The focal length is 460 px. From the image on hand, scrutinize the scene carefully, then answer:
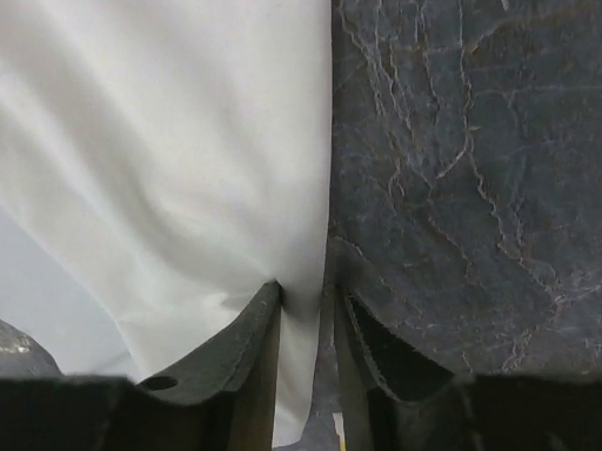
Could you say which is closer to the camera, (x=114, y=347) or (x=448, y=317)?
(x=448, y=317)

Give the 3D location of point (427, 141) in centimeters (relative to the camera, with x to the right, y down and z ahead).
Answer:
(3.4, -2.2, 12.2)

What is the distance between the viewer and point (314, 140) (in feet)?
0.397

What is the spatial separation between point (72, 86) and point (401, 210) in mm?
96

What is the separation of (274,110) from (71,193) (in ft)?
0.223

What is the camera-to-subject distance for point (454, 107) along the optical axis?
0.383ft

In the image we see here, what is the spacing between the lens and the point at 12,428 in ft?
0.107

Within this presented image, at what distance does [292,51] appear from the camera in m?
0.111

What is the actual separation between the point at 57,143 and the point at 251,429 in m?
0.094

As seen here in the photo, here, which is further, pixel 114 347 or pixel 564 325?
pixel 114 347

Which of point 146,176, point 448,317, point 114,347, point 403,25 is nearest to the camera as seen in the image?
point 403,25

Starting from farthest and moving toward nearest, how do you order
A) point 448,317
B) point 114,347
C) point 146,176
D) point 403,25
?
point 114,347 > point 448,317 > point 146,176 > point 403,25

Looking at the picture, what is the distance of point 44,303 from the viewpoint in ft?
0.547

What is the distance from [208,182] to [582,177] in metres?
0.104

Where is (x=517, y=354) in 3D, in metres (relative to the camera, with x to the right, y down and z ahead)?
(0.077, 0.046, 0.160)

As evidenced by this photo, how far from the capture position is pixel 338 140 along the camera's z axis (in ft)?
0.408

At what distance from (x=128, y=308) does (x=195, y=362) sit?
85mm

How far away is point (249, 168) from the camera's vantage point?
128mm

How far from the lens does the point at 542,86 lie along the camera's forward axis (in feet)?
0.367

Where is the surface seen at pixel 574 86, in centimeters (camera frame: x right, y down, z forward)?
(6.7, -3.4, 11.1)

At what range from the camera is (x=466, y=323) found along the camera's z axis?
0.154 m

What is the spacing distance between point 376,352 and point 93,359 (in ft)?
0.445
